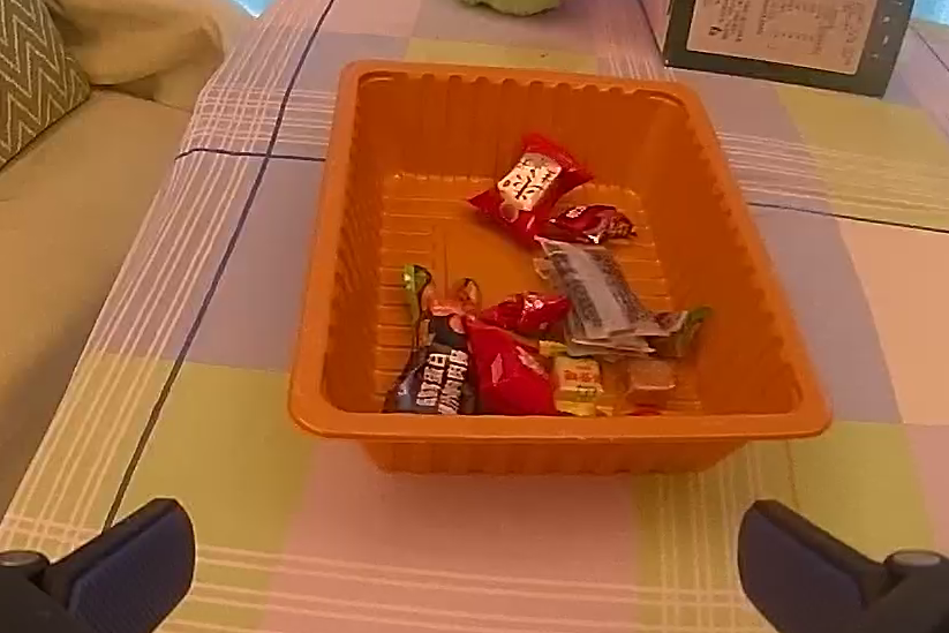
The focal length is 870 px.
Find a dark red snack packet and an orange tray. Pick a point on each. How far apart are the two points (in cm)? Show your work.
Dark red snack packet: at (524, 197), depth ~ 48.1 cm
Orange tray: at (421, 135), depth ~ 51.4 cm
Difference in the image plane ~ 7.3 cm
Depth difference = 51.4 - 48.1 = 3.3 cm
Distance = sqrt(difference in the image plane**2 + depth difference**2) = sqrt(7.3**2 + 3.3**2) = 8.0 cm
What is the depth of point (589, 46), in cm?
67.7
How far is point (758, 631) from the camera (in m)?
0.325
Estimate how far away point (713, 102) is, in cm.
63.0
